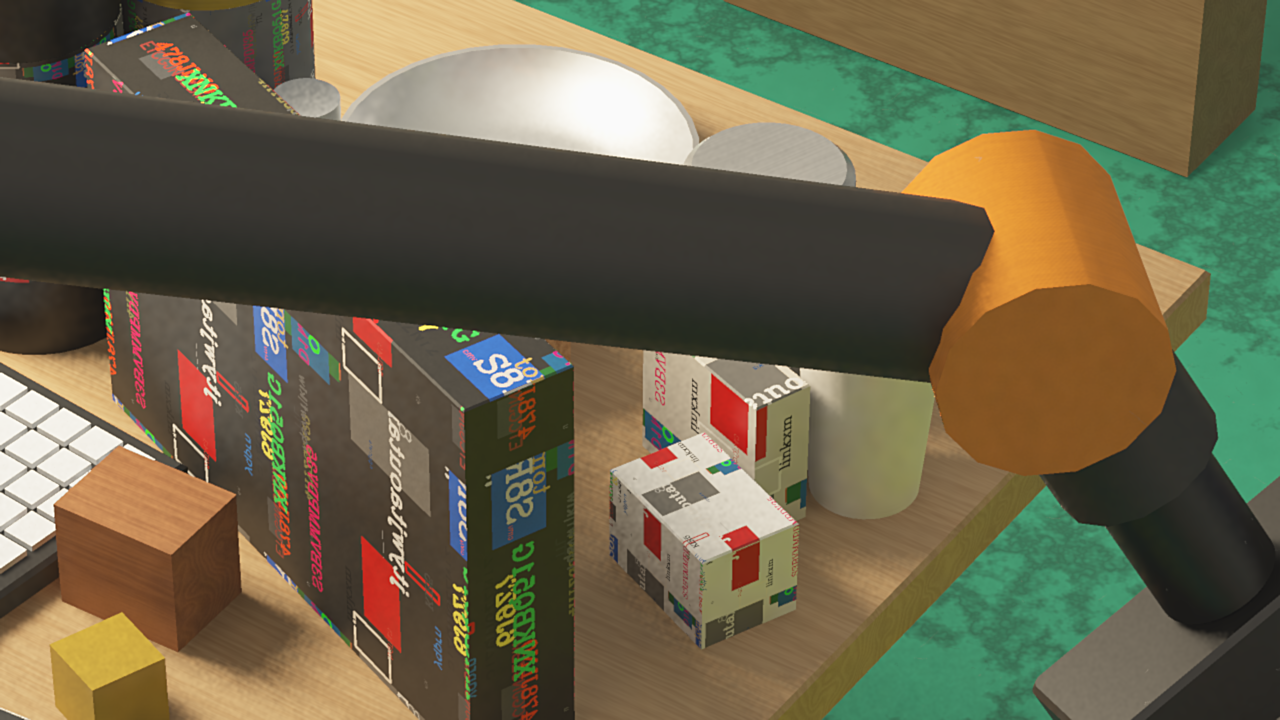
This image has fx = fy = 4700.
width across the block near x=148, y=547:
0.09 meters
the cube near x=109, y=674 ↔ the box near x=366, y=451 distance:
0.14 meters
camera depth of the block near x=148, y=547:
1.88 meters
